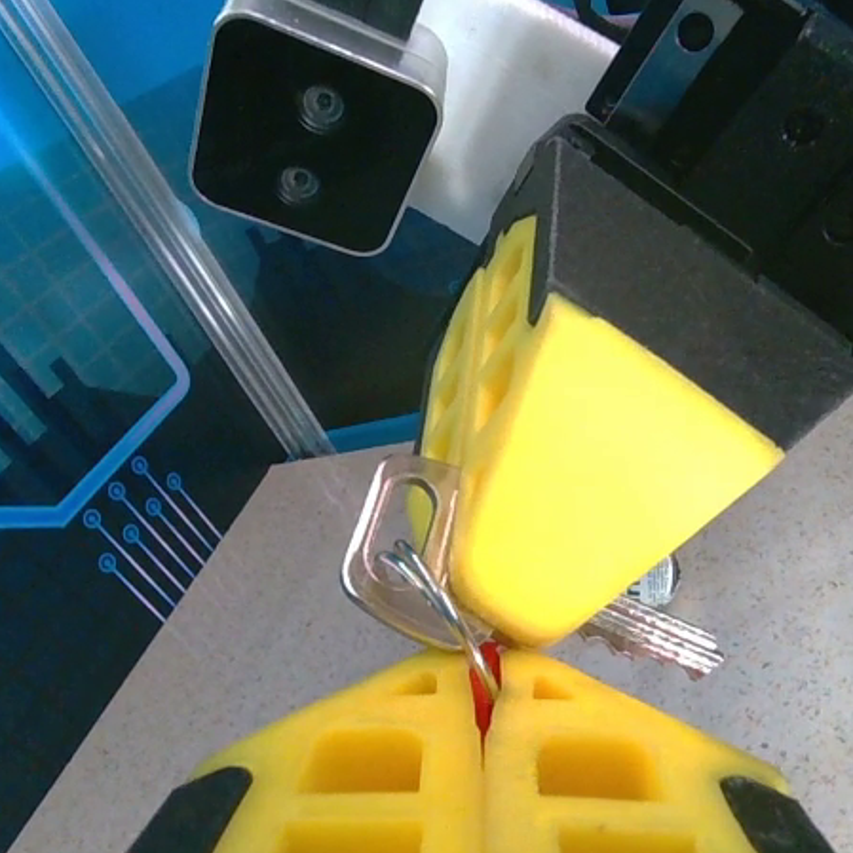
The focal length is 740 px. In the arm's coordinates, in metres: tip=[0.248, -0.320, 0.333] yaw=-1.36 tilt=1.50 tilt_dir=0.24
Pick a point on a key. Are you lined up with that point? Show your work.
Key: pixel (660, 631)
Where the gripper would land if lowered straight down: (483, 696)
Error right in the picture ≈ 0.023 m
Error up in the picture ≈ 0.011 m
Picture right, in the arm's axes = (cos(yaw), sin(yaw)) = (cos(-1.36), sin(-1.36)) = (0.209, -0.978)
Picture up, in the arm's axes = (-sin(yaw), cos(yaw)) = (0.978, 0.209)
Move = error right × picture right + error up × picture up = 0.023 × (0.209, -0.978) + 0.011 × (0.978, 0.209) = (0.016, -0.020) m
Goal = tip + move = (0.248, -0.320) + (0.016, -0.020) = (0.264, -0.340) m
Distance to move = √(0.016² + (-0.020)²) = 0.026 m
Lined up (within 0.02 m)? 0.026 ≥ 0.02, so no
